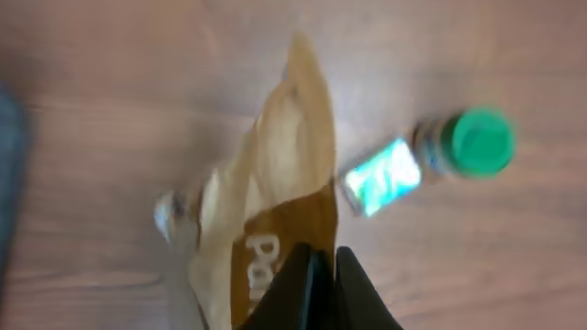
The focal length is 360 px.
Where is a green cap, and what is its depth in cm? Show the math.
Pixel: (478, 138)
Endpoints: (441, 142), (514, 142)
Span in the image = 514 - 441 = 73 px
Physical span ≈ 6.7 cm
Depth = focal length × physical span / span in the image = 360 × 6.7 / 73 = 33.0 cm
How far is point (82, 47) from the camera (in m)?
0.335
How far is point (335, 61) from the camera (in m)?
0.383
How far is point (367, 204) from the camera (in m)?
0.356
